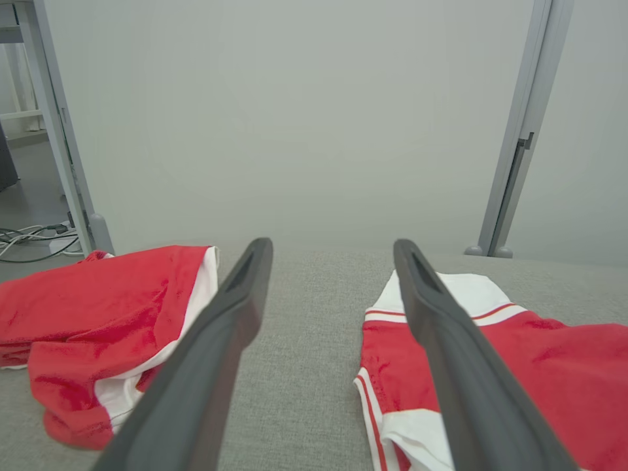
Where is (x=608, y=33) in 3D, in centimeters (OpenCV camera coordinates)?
(52.3, -36.3, 49.3)

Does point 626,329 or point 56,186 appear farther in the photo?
point 56,186

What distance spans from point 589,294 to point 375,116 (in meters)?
0.467

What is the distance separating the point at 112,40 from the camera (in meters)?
0.666

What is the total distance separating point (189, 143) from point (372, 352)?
2.119 ft

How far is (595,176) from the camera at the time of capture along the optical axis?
1.956 feet

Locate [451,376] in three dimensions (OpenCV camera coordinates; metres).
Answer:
(0.028, 0.029, 0.062)

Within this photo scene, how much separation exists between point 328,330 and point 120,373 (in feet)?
0.531

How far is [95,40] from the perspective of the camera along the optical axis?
671mm

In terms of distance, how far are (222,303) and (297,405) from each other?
18.5cm

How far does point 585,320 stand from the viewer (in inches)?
11.60

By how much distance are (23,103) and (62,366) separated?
3421mm

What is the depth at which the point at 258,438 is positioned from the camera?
0.213 meters

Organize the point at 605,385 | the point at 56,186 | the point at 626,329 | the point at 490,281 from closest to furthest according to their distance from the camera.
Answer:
the point at 605,385
the point at 626,329
the point at 490,281
the point at 56,186

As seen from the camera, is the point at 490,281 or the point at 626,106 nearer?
the point at 490,281

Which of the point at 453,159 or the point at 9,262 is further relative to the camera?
the point at 9,262

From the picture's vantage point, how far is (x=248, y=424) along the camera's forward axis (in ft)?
0.729

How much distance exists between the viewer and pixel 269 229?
78.4 centimetres

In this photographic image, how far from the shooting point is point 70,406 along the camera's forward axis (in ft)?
0.724

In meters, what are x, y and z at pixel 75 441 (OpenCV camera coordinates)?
(-0.151, 0.131, 0.211)

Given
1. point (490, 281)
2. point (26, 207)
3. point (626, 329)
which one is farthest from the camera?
point (26, 207)

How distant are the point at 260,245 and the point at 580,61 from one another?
73.2 centimetres

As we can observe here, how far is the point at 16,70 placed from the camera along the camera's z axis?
2.544 metres
